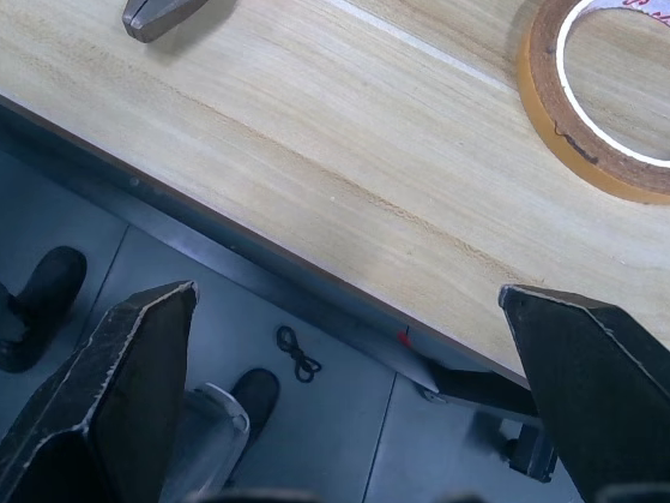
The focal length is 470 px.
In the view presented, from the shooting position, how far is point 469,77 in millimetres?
203

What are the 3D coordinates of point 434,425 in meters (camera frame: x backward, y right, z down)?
(-0.734, 0.152, 0.267)

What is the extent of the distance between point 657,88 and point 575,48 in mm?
40

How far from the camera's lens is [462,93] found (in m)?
0.201

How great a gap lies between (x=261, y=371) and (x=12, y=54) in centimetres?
58.1

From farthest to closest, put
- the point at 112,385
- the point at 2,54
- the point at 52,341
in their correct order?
the point at 52,341
the point at 2,54
the point at 112,385

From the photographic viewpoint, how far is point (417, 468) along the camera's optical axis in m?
0.716

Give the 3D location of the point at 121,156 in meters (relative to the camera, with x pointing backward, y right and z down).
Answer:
(-0.177, -0.082, -0.036)

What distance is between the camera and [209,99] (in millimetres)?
184

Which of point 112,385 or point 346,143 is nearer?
point 112,385

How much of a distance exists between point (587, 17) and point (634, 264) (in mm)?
117

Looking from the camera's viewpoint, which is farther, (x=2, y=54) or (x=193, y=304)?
(x=2, y=54)

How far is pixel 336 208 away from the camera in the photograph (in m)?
0.183

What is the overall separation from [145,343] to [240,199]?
0.113 meters

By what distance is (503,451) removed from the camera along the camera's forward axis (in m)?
0.736

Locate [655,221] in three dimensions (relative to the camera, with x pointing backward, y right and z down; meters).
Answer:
(-0.199, 0.132, -0.012)

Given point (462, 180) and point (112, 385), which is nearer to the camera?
point (112, 385)

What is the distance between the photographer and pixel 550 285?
0.187 m

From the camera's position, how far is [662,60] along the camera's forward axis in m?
0.219

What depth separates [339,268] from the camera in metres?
0.181

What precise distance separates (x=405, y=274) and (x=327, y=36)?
10.6cm

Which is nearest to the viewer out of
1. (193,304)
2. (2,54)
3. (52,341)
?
(193,304)
